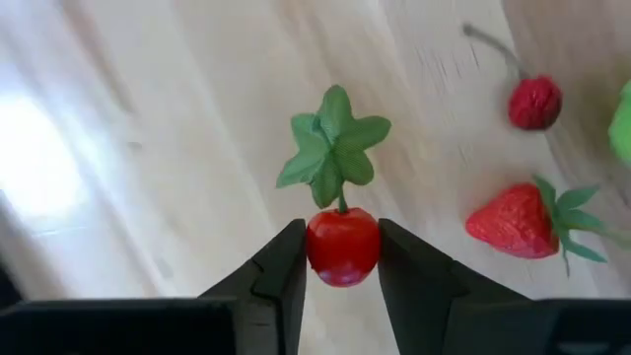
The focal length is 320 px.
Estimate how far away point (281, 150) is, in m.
0.162
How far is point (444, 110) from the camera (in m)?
0.145
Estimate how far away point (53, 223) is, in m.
0.198
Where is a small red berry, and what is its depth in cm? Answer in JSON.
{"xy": [535, 103], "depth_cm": 12.2}
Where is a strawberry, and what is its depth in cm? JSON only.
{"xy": [525, 222], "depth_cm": 12.6}
